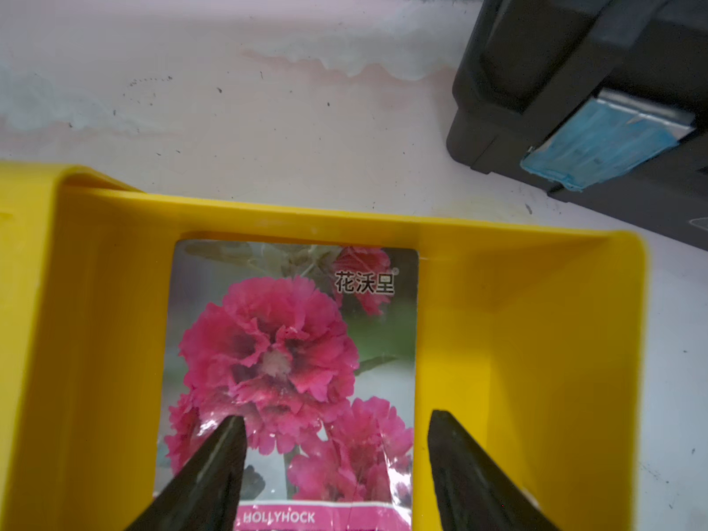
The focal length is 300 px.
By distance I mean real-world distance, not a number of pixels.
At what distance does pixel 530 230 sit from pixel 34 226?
5.13 inches

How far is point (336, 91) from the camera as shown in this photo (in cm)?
30.0

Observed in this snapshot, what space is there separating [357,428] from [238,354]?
59mm

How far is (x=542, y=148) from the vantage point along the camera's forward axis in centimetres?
18.8

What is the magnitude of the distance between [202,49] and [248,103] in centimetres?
8.3

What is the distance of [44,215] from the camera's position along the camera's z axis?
68 mm

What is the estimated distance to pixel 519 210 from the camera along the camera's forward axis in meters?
0.282

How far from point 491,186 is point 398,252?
0.196 m

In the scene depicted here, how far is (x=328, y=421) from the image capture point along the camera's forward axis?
0.423 ft

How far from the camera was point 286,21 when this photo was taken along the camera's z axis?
0.310 meters

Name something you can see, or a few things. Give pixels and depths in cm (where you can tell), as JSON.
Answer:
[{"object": "drawer", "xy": [556, 367]}, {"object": "seed bag", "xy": [290, 345], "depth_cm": 12.8}]

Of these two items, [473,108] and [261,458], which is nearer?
[261,458]

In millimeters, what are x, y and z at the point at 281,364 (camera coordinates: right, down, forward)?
(-32, 40, 127)

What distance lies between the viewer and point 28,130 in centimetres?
32.1

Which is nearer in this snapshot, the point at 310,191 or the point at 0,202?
the point at 0,202

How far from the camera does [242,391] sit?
4.90 inches

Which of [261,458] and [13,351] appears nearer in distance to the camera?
[13,351]

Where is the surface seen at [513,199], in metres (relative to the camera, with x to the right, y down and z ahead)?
(0.144, -0.057, 0.283)
